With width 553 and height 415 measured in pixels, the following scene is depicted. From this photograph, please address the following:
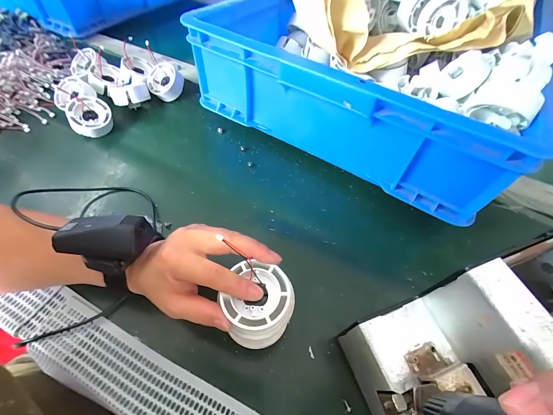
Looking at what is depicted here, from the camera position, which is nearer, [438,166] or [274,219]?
[438,166]

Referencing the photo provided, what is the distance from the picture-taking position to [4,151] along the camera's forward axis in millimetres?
386

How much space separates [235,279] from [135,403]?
0.149 metres

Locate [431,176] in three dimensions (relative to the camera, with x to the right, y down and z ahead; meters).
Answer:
(0.169, -0.034, 0.295)

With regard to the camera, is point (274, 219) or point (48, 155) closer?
point (274, 219)

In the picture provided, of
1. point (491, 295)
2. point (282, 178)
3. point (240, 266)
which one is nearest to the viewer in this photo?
point (491, 295)

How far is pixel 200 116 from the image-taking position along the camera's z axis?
44.1 centimetres

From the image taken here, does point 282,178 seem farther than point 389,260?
Yes

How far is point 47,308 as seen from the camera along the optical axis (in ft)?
0.892

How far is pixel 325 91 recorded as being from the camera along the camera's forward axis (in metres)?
0.274

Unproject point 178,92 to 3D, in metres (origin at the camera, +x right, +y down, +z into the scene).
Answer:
(-0.160, -0.188, 0.441)

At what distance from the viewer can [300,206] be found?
1.168 feet

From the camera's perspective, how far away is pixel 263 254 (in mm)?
217

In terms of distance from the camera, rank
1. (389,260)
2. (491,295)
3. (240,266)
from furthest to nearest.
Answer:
(389,260), (240,266), (491,295)

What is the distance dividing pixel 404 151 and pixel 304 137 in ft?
0.412

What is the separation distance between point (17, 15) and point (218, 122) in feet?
1.662

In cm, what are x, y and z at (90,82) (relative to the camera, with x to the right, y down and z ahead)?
(-29.3, -19.7, 42.5)

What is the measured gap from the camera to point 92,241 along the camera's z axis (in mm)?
214

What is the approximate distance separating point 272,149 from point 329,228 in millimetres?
149

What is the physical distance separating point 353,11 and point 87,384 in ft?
1.614

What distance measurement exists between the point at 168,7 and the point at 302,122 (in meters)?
0.531

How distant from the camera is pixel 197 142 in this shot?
1.356 feet

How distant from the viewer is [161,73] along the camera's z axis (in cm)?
43.7
